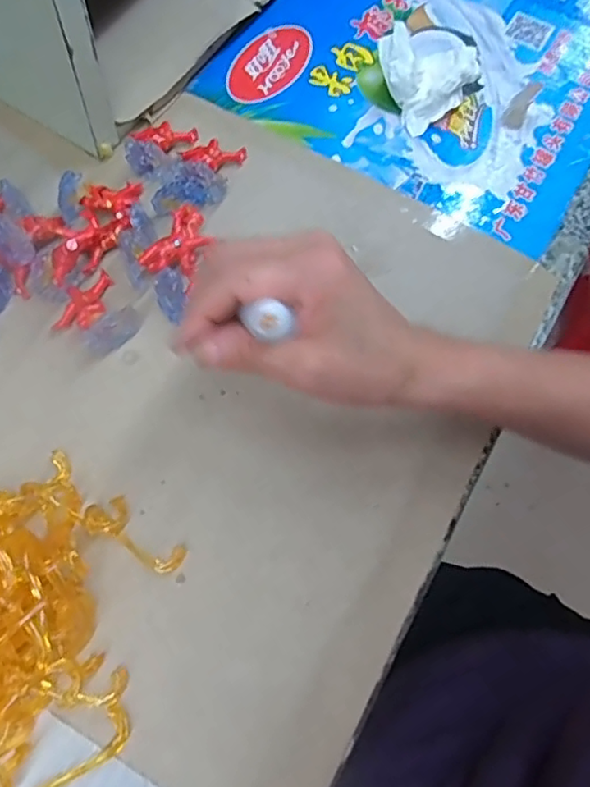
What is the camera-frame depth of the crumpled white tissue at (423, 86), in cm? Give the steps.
Edge pixels: (419, 31), (419, 136)
Actual size across the view ≈ 8.2 cm
Size in pixels = 136 - 31 = 105 px
Focal length ≈ 590 px
Depth = focal length · actual size / size in pixels = 590 · 8.2 / 105 = 46.1 cm
